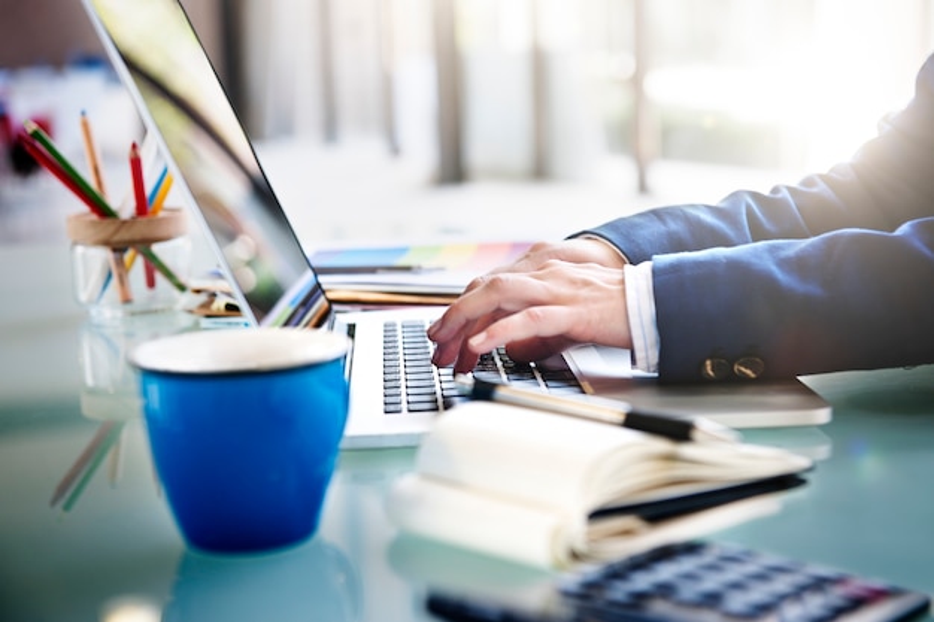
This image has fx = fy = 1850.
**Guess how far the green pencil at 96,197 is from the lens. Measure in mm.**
1354 mm

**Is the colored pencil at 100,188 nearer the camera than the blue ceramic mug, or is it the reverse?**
the blue ceramic mug

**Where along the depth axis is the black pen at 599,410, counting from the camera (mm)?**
805 mm

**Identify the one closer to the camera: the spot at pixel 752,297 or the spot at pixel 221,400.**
the spot at pixel 221,400

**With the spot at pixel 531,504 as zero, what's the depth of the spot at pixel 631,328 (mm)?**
269 mm

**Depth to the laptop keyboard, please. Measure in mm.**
1034 mm

